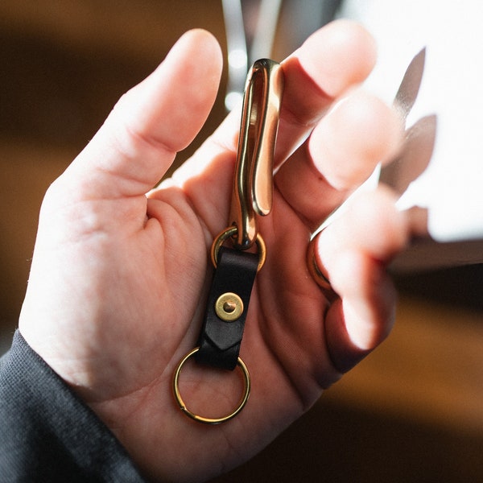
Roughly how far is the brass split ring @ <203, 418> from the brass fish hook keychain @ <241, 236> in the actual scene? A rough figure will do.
68 mm
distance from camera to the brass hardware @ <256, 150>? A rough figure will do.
275 mm
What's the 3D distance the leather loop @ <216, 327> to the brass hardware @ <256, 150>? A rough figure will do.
67 mm
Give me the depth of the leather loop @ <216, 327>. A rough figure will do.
290 mm
